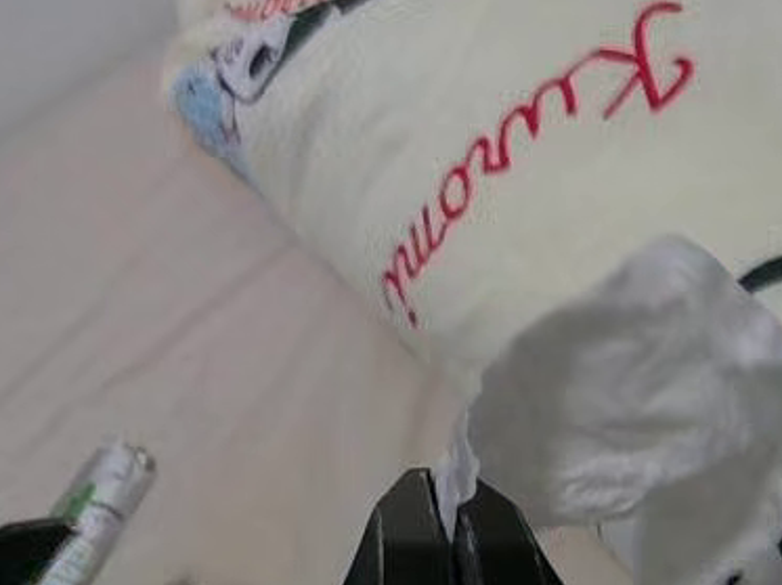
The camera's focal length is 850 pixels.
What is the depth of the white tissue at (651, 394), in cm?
11.8
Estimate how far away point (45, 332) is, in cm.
62.2
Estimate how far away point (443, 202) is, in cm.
31.8
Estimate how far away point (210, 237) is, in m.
0.58
